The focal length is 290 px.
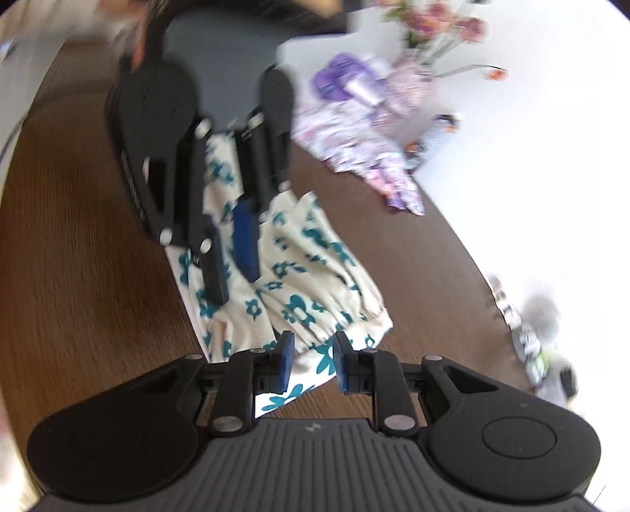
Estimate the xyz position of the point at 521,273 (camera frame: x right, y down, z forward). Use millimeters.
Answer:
(482, 15, 569)

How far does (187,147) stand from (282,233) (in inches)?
5.09

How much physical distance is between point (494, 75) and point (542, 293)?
1.652 feet

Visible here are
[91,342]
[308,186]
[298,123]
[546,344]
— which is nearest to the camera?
[91,342]

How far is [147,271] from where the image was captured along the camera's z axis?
0.591ft

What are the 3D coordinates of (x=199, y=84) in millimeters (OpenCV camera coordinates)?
(-56, -88, 114)

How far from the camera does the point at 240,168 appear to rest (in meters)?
0.18

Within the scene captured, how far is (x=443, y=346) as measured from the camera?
34.5 centimetres

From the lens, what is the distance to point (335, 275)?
0.790 feet

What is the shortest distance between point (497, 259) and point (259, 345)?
2.110 ft

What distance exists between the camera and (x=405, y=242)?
17.46 inches

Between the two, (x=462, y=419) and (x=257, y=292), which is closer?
(x=462, y=419)

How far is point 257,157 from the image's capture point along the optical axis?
0.556ft

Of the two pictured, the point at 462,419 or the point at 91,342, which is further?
the point at 91,342

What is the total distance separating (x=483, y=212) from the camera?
0.62m

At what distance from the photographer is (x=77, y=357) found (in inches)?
4.78

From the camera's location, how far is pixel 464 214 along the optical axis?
2.134 feet

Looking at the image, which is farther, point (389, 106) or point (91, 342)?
point (389, 106)

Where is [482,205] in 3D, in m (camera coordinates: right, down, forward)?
(0.401, -0.148, 0.615)

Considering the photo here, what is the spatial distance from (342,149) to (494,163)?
16.15 inches

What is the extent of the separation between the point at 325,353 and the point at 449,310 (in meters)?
0.30

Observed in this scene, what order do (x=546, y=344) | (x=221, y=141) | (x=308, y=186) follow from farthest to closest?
(x=546, y=344)
(x=308, y=186)
(x=221, y=141)

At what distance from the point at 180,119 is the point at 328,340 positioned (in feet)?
0.51
